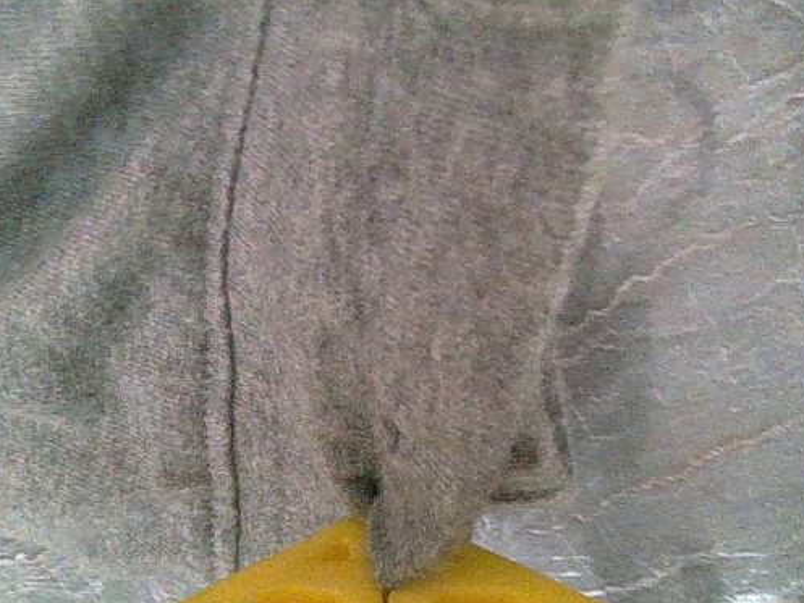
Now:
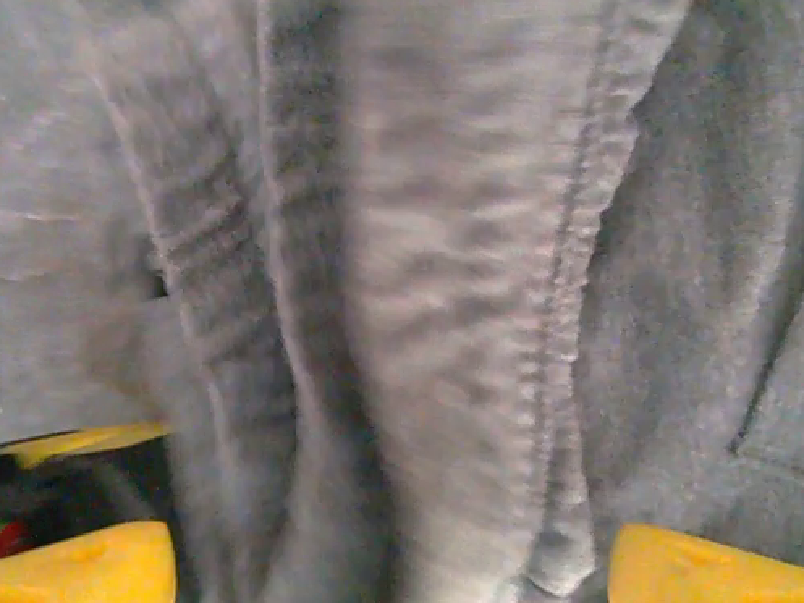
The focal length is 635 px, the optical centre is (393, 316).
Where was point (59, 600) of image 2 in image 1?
on the gripper
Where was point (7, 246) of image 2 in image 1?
out of view
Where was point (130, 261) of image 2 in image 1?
out of view
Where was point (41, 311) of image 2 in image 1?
out of view
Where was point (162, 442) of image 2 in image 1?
out of view
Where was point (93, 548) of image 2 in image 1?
on the gripper
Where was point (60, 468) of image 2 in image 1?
out of view
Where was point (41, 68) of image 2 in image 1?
out of view
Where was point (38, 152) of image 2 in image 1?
out of view
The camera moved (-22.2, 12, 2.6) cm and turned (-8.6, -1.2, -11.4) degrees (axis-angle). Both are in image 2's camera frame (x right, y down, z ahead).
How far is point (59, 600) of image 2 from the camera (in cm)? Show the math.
Match in image 1: it moves with the camera, so can't triangulate
Depth ~ 6.8 cm
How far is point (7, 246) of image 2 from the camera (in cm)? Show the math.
Match in image 1: out of view, so can't triangulate
Depth ~ 23.5 cm
